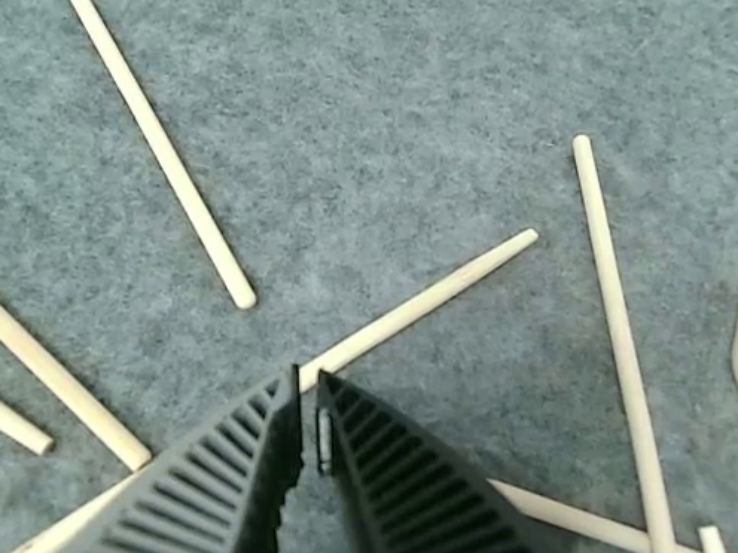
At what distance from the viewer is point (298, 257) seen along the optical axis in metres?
0.180

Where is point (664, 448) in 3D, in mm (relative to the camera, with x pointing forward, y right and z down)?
(168, 74, 43)

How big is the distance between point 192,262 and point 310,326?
3.5 centimetres

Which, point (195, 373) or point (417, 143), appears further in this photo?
point (417, 143)

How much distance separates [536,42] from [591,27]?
0.022 meters

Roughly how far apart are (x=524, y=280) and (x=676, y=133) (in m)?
0.078

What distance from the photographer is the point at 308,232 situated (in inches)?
7.21

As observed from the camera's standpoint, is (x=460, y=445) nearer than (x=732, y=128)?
Yes

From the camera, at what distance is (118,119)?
19.1cm

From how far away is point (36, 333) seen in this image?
0.164 meters

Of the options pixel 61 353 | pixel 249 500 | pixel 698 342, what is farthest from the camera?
pixel 698 342

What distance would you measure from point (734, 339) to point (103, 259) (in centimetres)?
17.0

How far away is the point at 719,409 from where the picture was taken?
17.5 cm

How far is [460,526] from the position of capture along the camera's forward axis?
88mm

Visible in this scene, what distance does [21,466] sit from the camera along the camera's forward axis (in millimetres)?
150

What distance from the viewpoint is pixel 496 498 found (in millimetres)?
92

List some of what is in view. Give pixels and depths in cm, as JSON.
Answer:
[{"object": "loose chopstick", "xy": [418, 309], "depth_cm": 17.4}]

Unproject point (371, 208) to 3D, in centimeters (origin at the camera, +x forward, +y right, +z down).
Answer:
(18.8, 0.1, -1.9)
